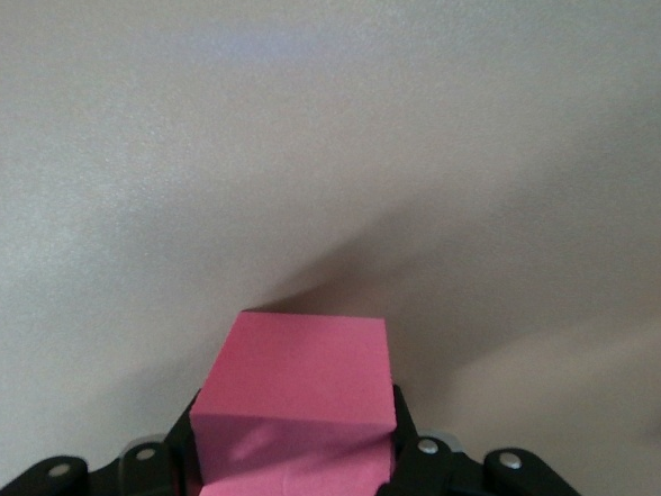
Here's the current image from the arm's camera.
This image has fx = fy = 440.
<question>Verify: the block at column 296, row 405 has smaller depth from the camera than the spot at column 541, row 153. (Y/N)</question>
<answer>Y</answer>
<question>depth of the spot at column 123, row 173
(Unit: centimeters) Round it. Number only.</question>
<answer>16</answer>
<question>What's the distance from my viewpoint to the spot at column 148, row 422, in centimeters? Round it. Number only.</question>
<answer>20</answer>
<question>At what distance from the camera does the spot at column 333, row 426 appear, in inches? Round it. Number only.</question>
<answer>4</answer>
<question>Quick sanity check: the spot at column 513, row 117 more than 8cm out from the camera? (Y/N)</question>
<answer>Y</answer>
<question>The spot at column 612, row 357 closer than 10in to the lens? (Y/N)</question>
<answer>Y</answer>
